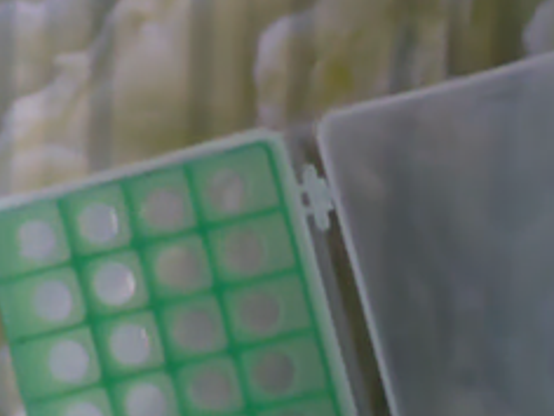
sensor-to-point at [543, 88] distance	0.406 m
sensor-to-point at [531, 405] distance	0.415 m
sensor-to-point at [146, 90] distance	0.422 m
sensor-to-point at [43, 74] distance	0.426 m
